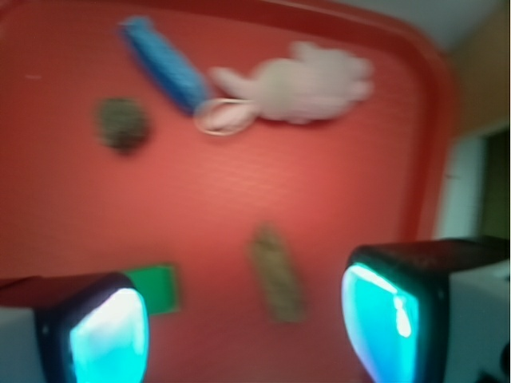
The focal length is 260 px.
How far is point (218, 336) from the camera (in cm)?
17.2
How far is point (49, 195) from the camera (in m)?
0.179
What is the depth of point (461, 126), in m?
0.178
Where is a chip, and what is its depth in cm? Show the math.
Pixel: (279, 272)
Edge pixels: (259, 228), (294, 321)
Span in pixels = √((294 - 259)² + (321 - 228)²) = 99 px
True span ≈ 6.5 cm
Distance = focal length · true span / span in pixels = 260 · 6.5 / 99 = 17.1 cm
